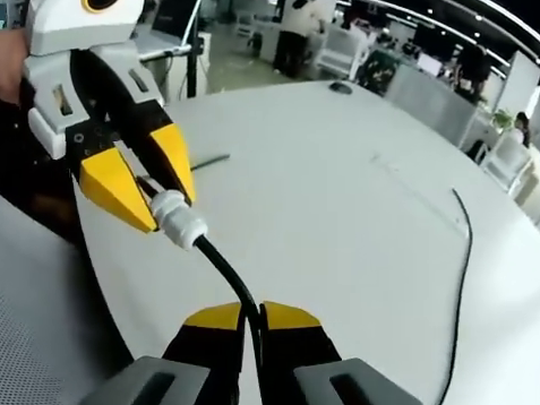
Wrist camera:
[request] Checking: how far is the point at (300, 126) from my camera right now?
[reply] Around 57.7 centimetres.
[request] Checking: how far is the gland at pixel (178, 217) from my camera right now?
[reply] Around 11.1 centimetres.
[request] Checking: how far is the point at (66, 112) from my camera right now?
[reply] Around 9.1 centimetres.
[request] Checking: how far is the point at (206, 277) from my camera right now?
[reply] Around 26.7 centimetres.
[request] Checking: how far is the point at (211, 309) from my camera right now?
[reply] Around 9.4 centimetres.
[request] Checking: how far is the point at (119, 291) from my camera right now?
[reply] Around 22.5 centimetres.
